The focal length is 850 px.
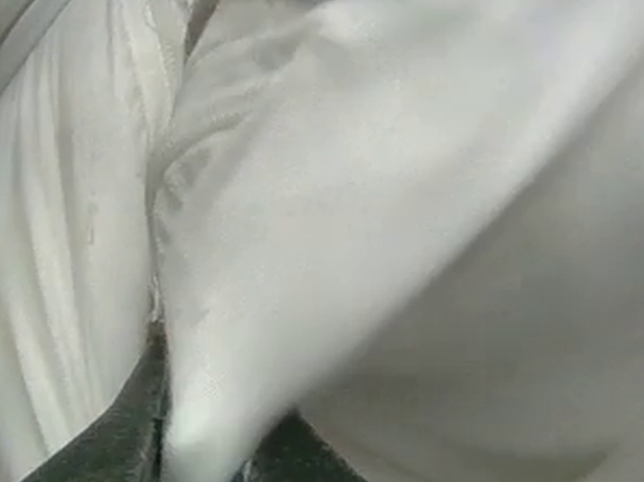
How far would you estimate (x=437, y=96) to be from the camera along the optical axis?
8.5 centimetres

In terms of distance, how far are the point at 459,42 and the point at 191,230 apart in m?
0.032

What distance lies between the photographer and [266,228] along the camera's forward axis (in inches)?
3.10

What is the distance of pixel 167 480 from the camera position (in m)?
0.090

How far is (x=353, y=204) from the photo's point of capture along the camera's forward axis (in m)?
0.080

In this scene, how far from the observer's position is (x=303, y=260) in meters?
0.077

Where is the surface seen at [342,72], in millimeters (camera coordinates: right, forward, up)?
(2, 84, 17)

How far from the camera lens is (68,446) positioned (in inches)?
3.73

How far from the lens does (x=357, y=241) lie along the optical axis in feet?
0.258

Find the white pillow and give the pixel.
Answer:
[524, 210]

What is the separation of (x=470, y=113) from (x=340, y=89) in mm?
13

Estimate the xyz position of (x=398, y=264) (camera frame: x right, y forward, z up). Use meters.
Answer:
(0.007, 0.079, -0.002)

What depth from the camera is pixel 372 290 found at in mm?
78
